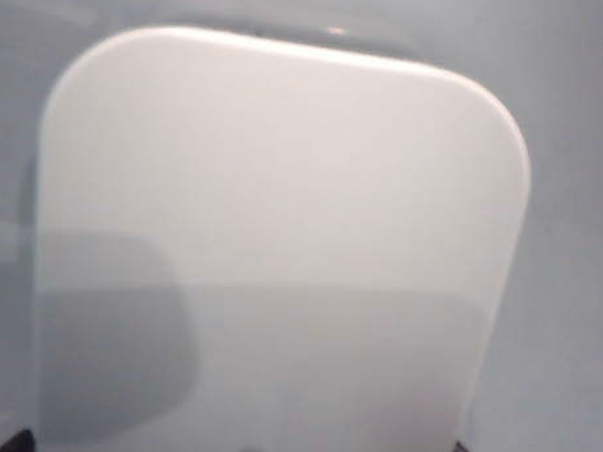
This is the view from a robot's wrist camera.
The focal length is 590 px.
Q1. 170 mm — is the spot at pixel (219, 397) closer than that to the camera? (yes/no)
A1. yes

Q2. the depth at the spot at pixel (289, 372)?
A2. ~76 mm

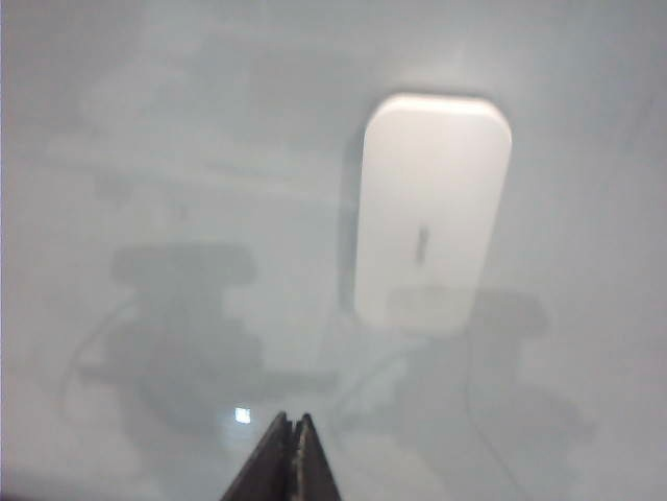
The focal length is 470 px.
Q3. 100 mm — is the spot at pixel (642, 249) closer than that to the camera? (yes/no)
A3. no

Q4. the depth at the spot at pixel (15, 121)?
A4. ~224 mm

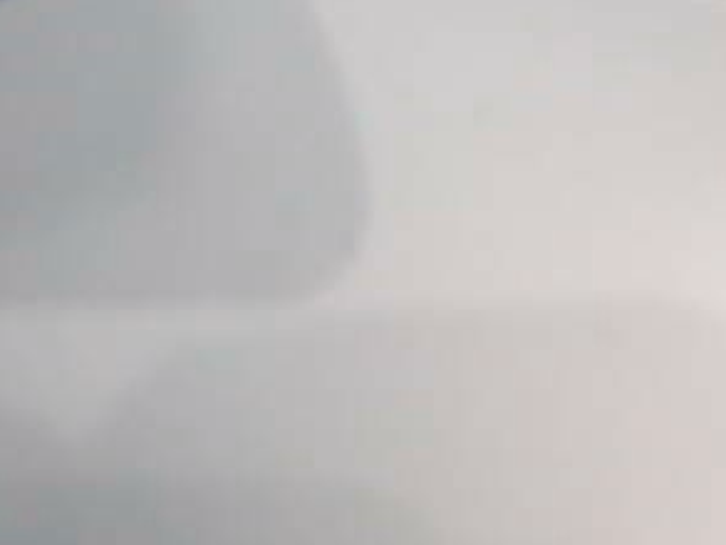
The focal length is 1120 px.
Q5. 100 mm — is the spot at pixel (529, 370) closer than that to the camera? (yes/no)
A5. yes

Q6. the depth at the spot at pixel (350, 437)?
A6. ~71 mm

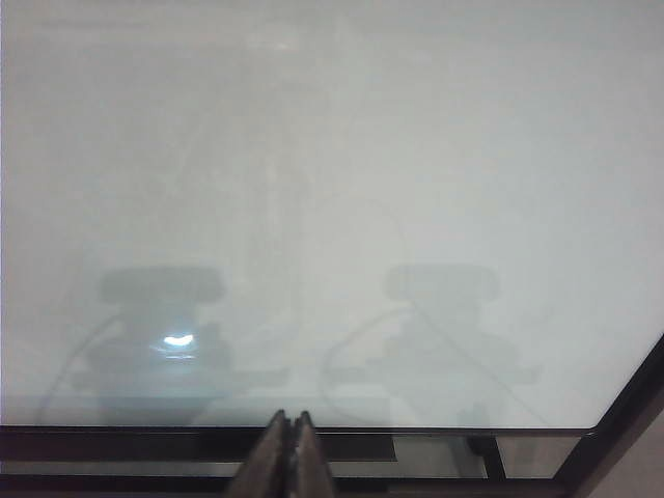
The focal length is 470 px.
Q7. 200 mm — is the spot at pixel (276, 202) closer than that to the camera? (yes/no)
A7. no

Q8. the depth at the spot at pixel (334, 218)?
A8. ~299 mm

